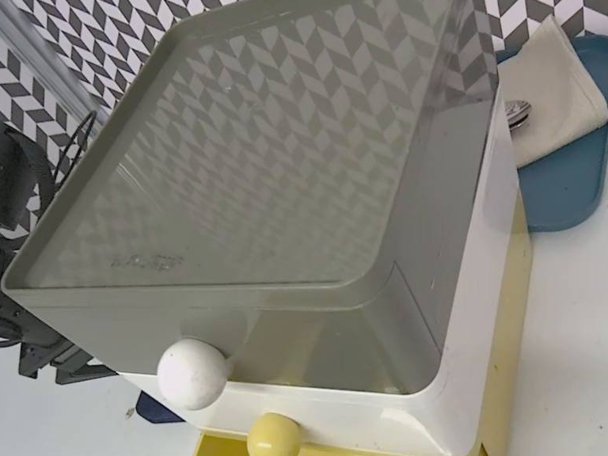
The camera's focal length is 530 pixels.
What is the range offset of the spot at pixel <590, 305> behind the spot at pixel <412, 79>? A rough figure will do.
13cm
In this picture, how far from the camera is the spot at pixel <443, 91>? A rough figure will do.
22cm
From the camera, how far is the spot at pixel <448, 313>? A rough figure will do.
22cm
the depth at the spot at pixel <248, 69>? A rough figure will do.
29cm
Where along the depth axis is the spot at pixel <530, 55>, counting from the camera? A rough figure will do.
50cm
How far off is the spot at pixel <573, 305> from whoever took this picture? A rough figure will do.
35cm
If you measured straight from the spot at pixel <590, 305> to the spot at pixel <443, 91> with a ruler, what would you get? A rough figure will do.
21cm
